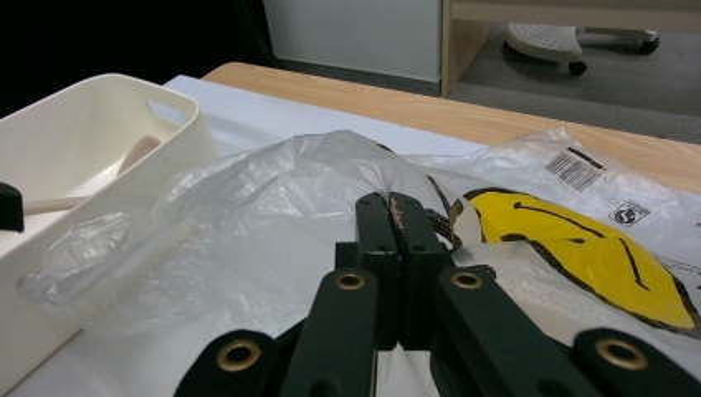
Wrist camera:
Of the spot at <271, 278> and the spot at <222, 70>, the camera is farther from the spot at <222, 70>.
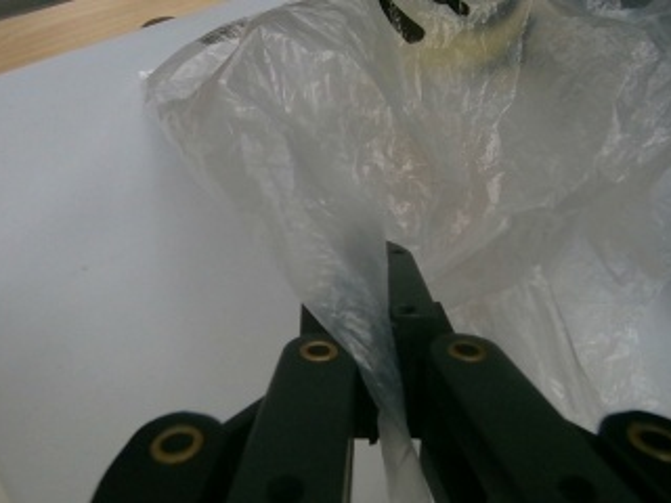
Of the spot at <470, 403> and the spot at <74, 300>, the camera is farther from the spot at <74, 300>.
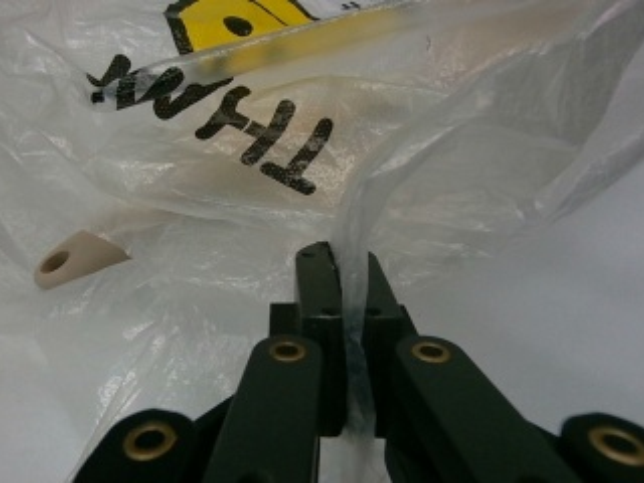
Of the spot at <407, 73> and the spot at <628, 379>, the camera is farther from the spot at <407, 73>.
